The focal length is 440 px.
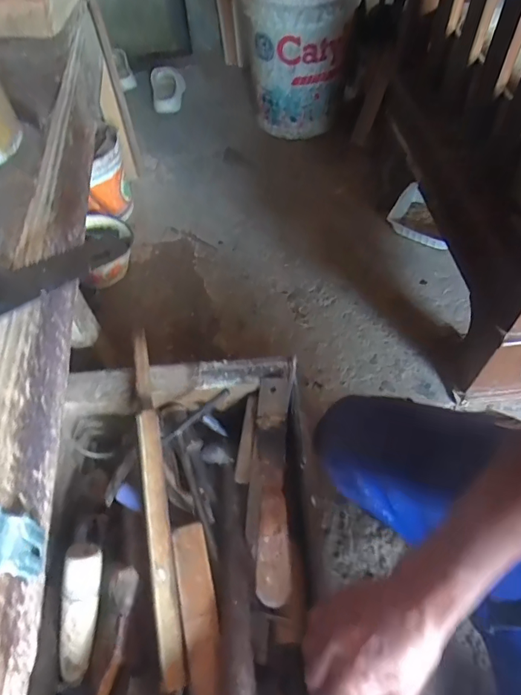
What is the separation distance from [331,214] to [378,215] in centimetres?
12.6

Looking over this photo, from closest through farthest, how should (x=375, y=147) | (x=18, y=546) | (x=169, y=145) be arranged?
(x=18, y=546)
(x=375, y=147)
(x=169, y=145)

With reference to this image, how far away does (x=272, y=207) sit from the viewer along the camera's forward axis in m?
1.218

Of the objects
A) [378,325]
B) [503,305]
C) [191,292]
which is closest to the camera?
[503,305]

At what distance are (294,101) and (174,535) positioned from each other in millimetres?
1121

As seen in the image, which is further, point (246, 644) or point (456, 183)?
point (456, 183)

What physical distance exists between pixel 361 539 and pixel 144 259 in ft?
2.372

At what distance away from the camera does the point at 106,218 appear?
983mm

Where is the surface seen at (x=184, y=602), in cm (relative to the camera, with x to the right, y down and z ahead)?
(-7.7, 25.5, 45.7)

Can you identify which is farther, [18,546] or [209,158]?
[209,158]

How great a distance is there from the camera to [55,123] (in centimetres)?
56.7

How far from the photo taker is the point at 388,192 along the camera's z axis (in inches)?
42.96

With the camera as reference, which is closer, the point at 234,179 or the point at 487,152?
the point at 487,152

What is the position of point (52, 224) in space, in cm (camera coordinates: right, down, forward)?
(-23.3, -13.9, 48.9)

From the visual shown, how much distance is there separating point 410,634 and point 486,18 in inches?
32.32

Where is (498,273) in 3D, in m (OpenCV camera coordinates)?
(0.345, -0.108, 0.625)

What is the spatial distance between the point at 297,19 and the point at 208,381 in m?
0.925

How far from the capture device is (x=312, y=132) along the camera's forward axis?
4.174 ft

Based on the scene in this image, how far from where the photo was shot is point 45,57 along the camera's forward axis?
0.614 metres

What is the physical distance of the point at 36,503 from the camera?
35.9 cm

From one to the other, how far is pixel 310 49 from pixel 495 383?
90.0 cm

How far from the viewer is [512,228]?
1.906 feet

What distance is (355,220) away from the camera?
1.167m
